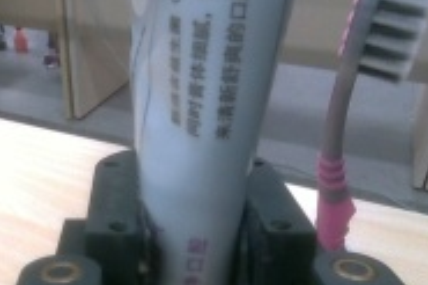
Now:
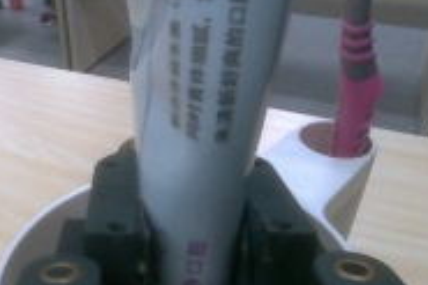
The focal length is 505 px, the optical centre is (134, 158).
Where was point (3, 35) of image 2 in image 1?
[7, 77]
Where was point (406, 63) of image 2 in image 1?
[398, 111]
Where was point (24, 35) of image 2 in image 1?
[27, 77]
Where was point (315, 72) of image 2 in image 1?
[311, 119]
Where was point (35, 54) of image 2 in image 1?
[38, 96]
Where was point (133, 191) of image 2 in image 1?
on the gripper
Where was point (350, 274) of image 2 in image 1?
on the gripper
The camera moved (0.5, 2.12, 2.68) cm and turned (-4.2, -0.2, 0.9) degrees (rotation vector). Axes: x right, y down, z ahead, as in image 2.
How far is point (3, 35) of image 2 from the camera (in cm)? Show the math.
In image 1: (7, 77)
Lens distortion: small
Without the rotation = (7, 77) rotated by (4.2, 0.2, -0.9) degrees = (5, 41)
Parallax in y = 41 - 35 = 6 px, too small to triangulate
Estimated depth: about 227.3 cm
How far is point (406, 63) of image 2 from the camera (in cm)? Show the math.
In image 1: (398, 111)
Lens distortion: small
Without the rotation = (398, 111) rotated by (4.2, 0.2, -0.9) degrees = (402, 69)
Parallax in y = 69 - 63 = 6 px, too small to triangulate
Estimated depth: about 185.6 cm
